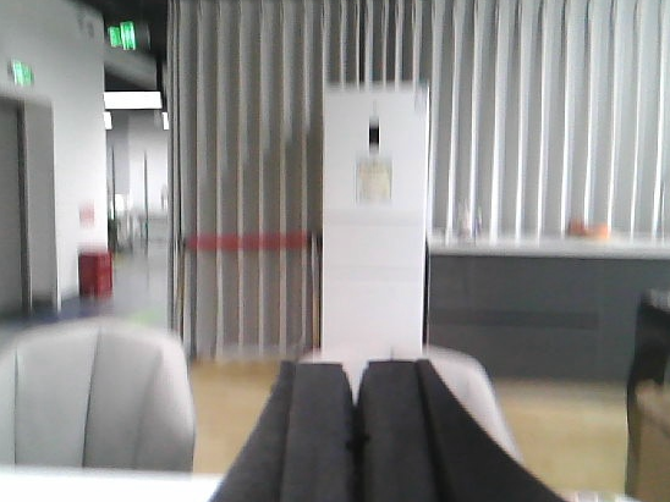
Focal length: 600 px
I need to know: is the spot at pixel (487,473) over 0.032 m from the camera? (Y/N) Y.
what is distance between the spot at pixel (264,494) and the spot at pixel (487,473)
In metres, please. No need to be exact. Approx. 0.03 m.
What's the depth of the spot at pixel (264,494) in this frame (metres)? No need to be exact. Approx. 0.08 m.
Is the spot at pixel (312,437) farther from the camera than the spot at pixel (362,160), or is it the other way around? The spot at pixel (362,160).
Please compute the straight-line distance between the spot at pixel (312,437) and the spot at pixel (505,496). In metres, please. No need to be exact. Approx. 0.03 m.
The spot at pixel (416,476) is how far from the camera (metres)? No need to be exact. Approx. 0.08 m.
